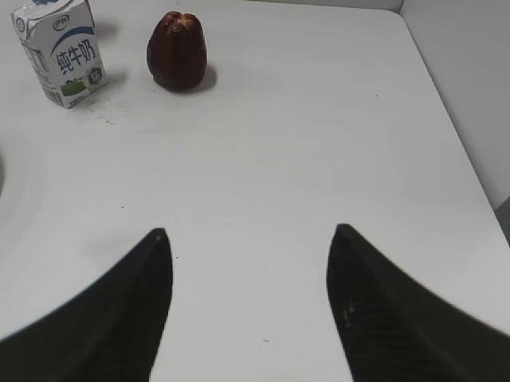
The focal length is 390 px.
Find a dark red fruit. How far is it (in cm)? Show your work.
Pixel: (176, 49)
Edge pixels: (147, 50), (205, 50)
Size in the image = 205 − 147 = 58 px
Real size ≈ 7.0 cm
Distance = focal length × real size ÷ size in the image = 390 × 7.0 ÷ 58 = 47.1 cm
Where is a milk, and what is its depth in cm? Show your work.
Pixel: (56, 31)
Edge pixels: (31, 62), (95, 35)
Size in the image = √((95 − 31)² + (62 − 35)²) = 69 px
Real size ≈ 7.6 cm
Distance = focal length × real size ÷ size in the image = 390 × 7.6 ÷ 69 = 43.0 cm
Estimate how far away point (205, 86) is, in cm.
51.6
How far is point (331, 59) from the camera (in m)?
0.561
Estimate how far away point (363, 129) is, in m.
0.465
